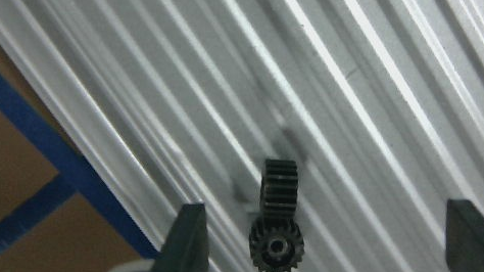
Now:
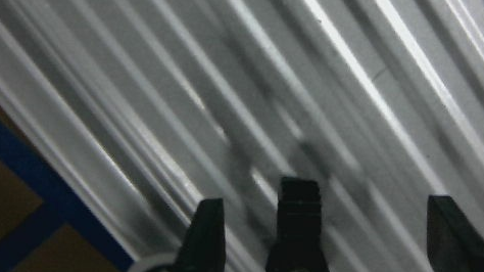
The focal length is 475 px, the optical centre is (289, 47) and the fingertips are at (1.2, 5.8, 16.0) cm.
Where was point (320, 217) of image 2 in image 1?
[297, 194]
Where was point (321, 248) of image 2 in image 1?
[297, 222]
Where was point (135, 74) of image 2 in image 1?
[144, 64]
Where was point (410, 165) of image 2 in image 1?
[376, 152]
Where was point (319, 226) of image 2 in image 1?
[295, 201]
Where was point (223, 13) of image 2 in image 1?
[221, 16]
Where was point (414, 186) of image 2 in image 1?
[379, 170]
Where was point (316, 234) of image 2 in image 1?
[292, 206]
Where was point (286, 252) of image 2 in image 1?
[267, 223]
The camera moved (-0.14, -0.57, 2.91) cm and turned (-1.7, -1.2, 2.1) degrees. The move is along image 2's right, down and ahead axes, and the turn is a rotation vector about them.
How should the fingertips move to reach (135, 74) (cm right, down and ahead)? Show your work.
In image 1: (144, 64)
Lens distortion: small
Corrected for the turn = (144, 64) rotated by (1.7, 1.2, -2.1) degrees = (155, 55)
Disparity in x = 155 - 135 = 20 px
Pixels from centre = 155 - 289 = -134 px
Depth = (focal length * move right - pixels from centre * move ahead) / disparity = (475 * (-0.14) - (-134) * 2.91) / 20 = (-66.5 - (-389.94)) / 20 = 323.44 / 20 = 16.2 cm
Right of the camera = (x - centre x) * depth / focal length = (135 - 289) * 16.2 / 475 = -5.3 cm
Down from the camera = (y - centre y) * depth / focal length = (74 - 47) * 16.2 / 475 = 0.9 cm
From the fingertips = (right, down, depth) - fingertips = (-5.3, 0.9, 16.2) - (1.2, 5.8, 16.0) = (-6.5, -4.9, 0.2) cm
Between the fingers? no
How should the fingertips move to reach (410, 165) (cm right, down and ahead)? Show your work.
In image 1: (376, 152)
Lens distortion: small
Corrected for the turn = (376, 152) rotated by (1.7, 1.2, -2.1) degrees = (389, 134)
Disparity in y = 134 - 165 = -31 px
Pixels from centre = 134 - 47 = 87 px
Depth = (focal length * move down - pixels from centre * move ahead) / disparity = (475 * (-0.57) - 87 * 2.91) / (-31) = (-270.75 - 253.17) / (-31) = -523.92 / (-31) = 16.9 cm
Right of the camera = (x - centre x) * depth / focal length = (410 - 289) * 16.9 / 475 = 4.3 cm
Down from the camera = (y - centre y) * depth / focal length = (165 - 47) * 16.9 / 475 = 4.2 cm
From the fingertips = (right, down, depth) - fingertips = (4.3, 4.2, 16.9) - (1.2, 5.8, 16.0) = (3.1, -1.6, 0.9) cm
Between the fingers? maybe
